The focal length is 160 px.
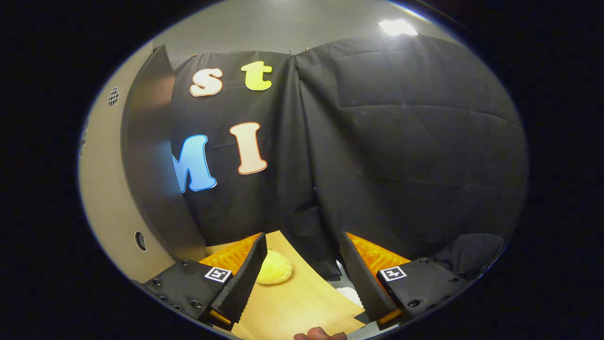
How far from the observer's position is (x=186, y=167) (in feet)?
1.892

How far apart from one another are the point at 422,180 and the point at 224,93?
1.079 m

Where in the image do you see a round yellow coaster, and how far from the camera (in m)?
(274, 273), 0.439 m

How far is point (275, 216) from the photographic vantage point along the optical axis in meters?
0.945

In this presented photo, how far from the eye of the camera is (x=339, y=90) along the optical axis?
2.058 feet

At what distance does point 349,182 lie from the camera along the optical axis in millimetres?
706

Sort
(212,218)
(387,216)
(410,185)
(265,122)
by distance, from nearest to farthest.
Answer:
(410,185) < (387,216) < (212,218) < (265,122)

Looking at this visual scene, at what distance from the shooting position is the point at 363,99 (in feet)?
1.847

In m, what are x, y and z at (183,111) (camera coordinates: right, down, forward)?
(-0.610, -0.361, 0.528)

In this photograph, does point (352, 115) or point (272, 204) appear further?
point (272, 204)

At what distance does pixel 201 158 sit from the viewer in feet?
2.055

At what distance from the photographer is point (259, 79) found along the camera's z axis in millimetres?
740

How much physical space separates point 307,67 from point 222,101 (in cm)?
56.0

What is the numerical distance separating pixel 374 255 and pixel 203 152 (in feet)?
2.607

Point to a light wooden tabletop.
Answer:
(302,302)

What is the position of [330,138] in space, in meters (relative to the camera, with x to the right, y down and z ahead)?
(0.139, -0.202, 0.728)

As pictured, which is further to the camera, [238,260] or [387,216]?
[387,216]

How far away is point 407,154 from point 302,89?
71.3cm

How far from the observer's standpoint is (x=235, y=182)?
765 millimetres

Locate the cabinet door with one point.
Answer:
(148,170)
